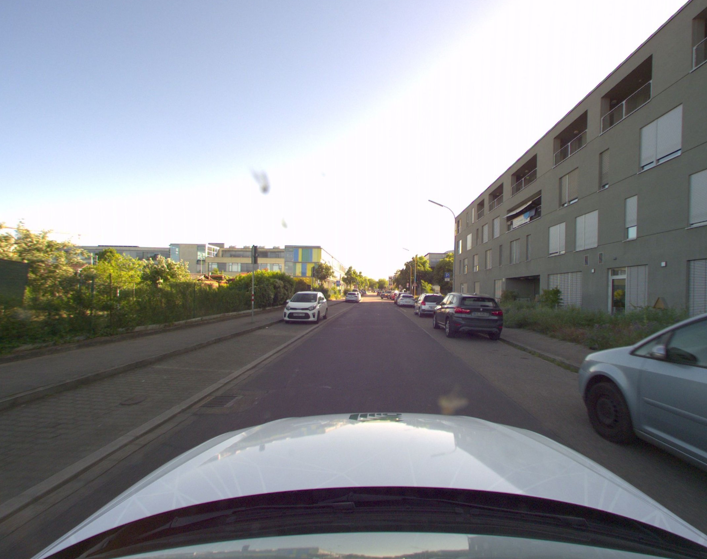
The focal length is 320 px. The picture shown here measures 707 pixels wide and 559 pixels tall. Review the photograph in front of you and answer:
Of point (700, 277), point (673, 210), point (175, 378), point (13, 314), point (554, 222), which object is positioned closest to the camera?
point (175, 378)

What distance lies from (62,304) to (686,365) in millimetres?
10146

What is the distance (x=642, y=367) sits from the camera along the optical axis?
2.95 meters

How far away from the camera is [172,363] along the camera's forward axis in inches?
268

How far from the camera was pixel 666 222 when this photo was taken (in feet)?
50.3

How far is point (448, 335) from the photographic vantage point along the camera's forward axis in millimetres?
11054

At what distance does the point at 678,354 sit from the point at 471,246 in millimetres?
48150

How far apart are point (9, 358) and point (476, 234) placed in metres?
47.3

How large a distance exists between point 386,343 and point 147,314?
7082 mm

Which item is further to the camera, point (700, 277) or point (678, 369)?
point (700, 277)

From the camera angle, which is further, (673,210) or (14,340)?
(673,210)

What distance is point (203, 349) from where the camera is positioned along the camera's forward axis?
8.46m

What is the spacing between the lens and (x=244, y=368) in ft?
21.7

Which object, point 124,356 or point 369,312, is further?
point 369,312

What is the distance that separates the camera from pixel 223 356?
25.1 feet

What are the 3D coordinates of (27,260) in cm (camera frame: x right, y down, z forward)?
(-778, -43, 818)

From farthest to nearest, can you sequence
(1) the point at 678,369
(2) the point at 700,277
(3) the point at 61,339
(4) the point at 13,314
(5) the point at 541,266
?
(5) the point at 541,266 → (2) the point at 700,277 → (3) the point at 61,339 → (4) the point at 13,314 → (1) the point at 678,369

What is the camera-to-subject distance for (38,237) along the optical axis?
9095 millimetres

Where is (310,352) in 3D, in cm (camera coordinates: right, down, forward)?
(-109, 190, 844)

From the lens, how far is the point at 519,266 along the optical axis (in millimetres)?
31569

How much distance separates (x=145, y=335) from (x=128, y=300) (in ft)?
3.43

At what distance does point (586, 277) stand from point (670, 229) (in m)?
6.61

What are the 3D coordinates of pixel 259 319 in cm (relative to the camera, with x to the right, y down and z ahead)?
(-425, 184, 1497)
